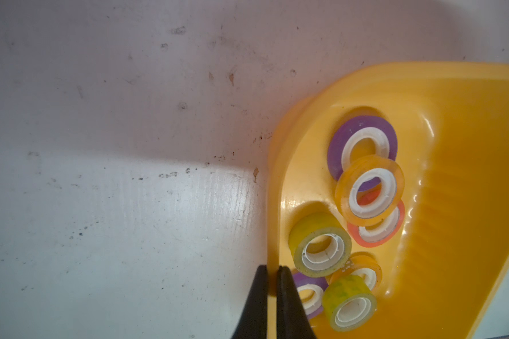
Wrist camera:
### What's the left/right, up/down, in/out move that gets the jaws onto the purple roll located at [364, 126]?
Should be 67 mm to the right, 51 mm up and 73 mm forward.

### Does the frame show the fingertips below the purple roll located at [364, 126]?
Yes.

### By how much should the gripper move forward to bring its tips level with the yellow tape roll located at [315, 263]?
It's 49 mm.

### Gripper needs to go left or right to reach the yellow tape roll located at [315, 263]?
From what I can see, right.

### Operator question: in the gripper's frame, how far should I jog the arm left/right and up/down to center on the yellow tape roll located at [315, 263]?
Aligning the claw with the yellow tape roll located at [315, 263] in the gripper's own frame takes 37 mm to the right and 52 mm down.

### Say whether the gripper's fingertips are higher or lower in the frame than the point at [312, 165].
The gripper's fingertips are lower in the frame.

